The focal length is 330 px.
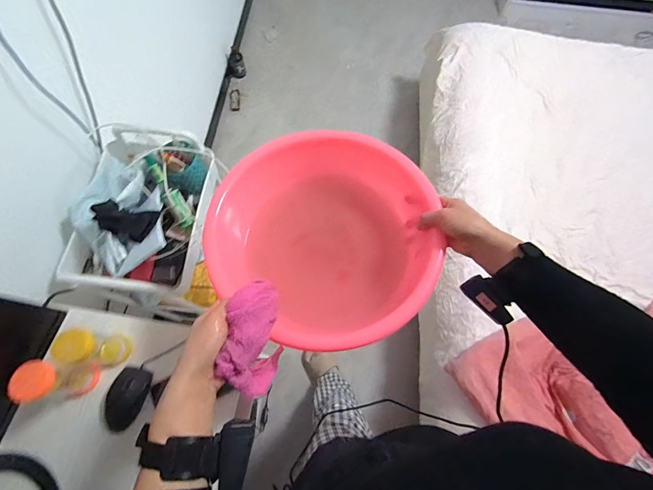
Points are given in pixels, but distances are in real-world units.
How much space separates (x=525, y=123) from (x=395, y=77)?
0.786 m

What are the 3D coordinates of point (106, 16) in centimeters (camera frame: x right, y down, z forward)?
(-85.5, -88.9, 127.3)

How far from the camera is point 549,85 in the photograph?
1.284 m

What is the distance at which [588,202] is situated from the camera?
114.7 centimetres

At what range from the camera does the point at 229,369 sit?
35.5 centimetres

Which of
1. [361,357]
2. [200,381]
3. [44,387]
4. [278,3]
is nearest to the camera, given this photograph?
[200,381]

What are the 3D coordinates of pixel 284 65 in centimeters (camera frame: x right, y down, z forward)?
(-23.3, -99.8, 182.0)

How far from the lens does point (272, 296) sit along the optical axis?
15.48 inches

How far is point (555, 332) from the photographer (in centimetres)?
38.7

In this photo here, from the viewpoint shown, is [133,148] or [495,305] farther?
[133,148]

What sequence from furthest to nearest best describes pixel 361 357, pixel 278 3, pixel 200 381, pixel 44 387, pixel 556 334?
pixel 278 3
pixel 361 357
pixel 44 387
pixel 556 334
pixel 200 381

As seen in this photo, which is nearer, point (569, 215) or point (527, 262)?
point (527, 262)

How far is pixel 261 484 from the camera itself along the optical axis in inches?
43.22

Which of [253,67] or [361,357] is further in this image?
[253,67]

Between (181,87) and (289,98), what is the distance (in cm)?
55.6

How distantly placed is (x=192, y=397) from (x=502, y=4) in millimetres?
2656

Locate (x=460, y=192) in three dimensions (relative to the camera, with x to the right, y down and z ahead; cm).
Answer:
(47.2, -18.6, 115.1)

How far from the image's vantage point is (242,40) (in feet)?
6.099

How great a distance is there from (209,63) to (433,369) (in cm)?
173.8

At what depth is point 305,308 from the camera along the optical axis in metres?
0.528

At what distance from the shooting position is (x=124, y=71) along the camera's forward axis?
4.498 feet

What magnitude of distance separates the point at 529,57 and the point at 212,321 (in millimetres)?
1618

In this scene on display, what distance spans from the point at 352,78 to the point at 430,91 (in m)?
0.496
